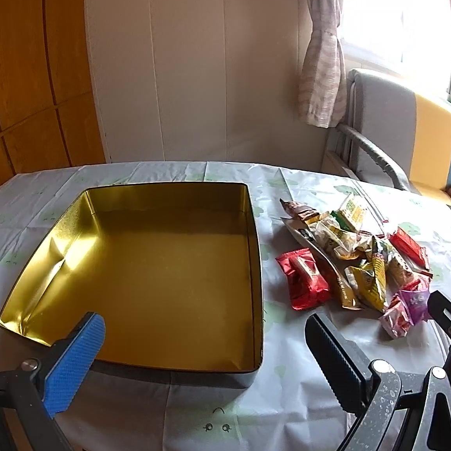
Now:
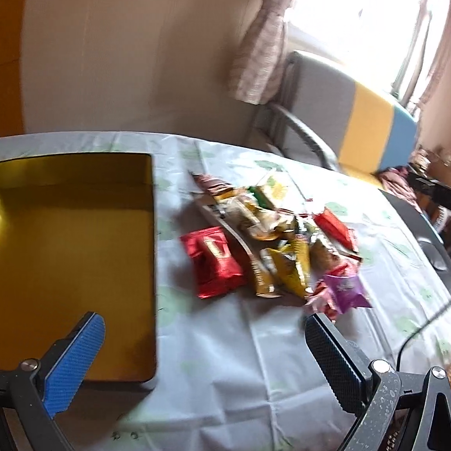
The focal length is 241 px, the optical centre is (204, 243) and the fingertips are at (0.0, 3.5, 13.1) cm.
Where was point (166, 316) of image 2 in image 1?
[265, 325]
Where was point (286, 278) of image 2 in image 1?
[366, 293]
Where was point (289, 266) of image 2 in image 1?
[369, 282]
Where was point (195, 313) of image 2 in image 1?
[288, 323]
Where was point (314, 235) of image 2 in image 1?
[390, 254]
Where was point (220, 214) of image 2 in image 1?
[309, 237]
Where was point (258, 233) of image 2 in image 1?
[342, 253]
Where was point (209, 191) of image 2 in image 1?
[298, 216]
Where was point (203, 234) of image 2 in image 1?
[295, 255]
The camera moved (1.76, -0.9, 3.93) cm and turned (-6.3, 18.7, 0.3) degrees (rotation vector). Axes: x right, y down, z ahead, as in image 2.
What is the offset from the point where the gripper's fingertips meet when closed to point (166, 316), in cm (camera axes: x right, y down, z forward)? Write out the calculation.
Match in image 1: (265, 325)
Lens distortion: too large to triangulate
Depth by eye: about 21.4 cm
Right of the camera: about -3.5 cm
Down from the camera: about 6.8 cm
From the fingertips = (right, down, depth) - fingertips = (-3.5, 6.8, 21.4) - (0.0, 3.5, 13.1) = (-3.5, 3.3, 8.3) cm
If I closed now, would that point be between the fingertips? no
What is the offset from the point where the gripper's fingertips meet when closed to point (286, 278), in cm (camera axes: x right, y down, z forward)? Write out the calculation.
Match in image 1: (366, 293)
Lens distortion: too large to triangulate
Depth by eye: about 25.2 cm
Right of the camera: about 9.0 cm
Down from the camera: about 3.9 cm
From the fingertips = (right, down, depth) - fingertips = (9.0, 3.9, 25.2) - (0.0, 3.5, 13.1) = (9.0, 0.4, 12.1) cm
If I closed now, would that point be between the fingertips? no
